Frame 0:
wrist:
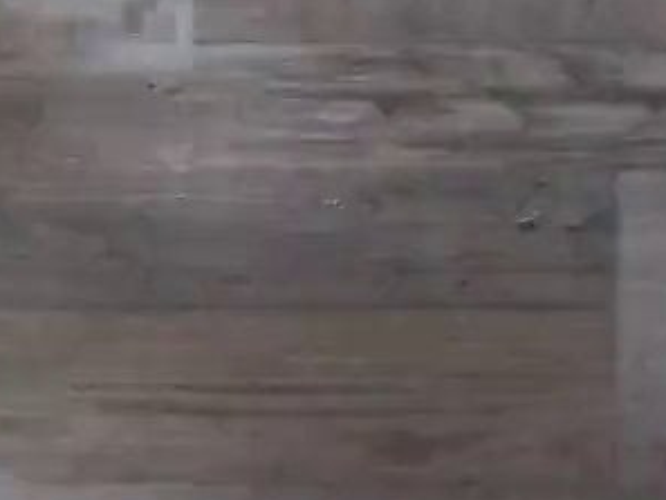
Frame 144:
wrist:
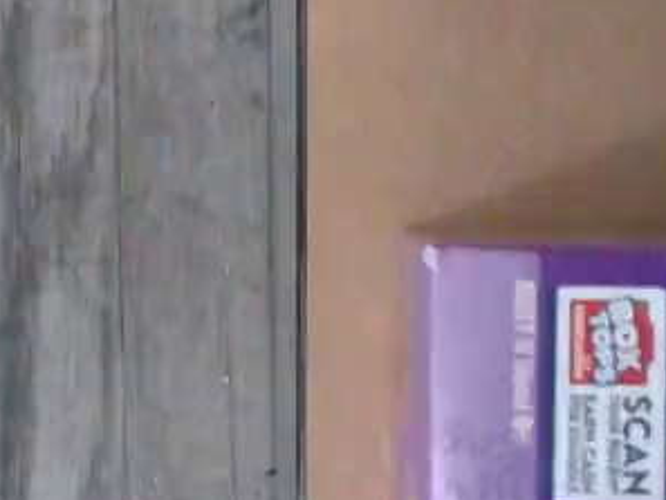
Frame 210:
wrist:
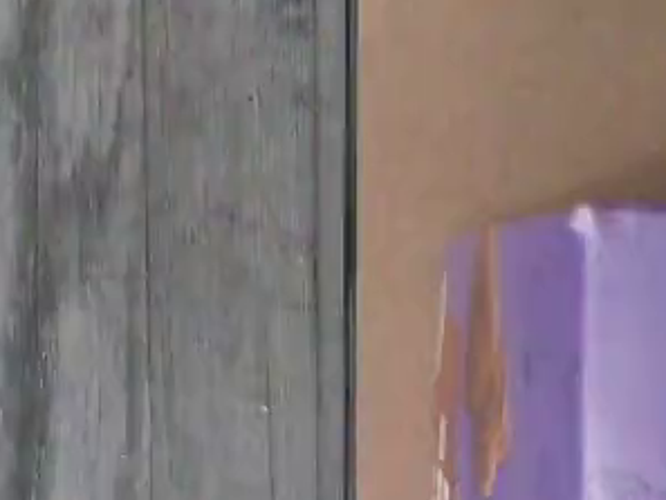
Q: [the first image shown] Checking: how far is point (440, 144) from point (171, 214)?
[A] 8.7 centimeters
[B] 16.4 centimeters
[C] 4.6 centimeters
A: B
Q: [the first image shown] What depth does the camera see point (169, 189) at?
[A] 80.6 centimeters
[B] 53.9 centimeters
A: A
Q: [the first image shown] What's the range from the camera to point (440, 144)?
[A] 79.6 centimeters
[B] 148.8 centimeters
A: A
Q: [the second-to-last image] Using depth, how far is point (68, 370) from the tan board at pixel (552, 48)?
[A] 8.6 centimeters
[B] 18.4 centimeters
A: B
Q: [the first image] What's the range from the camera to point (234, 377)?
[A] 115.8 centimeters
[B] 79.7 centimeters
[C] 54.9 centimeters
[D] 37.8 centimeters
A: B
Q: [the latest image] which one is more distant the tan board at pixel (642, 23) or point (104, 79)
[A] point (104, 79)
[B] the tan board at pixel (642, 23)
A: A
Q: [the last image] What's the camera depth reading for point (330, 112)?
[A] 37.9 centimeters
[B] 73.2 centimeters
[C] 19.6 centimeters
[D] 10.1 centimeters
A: A
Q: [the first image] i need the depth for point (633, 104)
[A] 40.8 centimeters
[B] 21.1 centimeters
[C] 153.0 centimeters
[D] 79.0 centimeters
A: D
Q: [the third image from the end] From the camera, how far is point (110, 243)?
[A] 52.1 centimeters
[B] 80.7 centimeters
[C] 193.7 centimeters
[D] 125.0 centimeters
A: B
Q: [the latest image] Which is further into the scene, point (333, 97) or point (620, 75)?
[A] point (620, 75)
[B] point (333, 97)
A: B
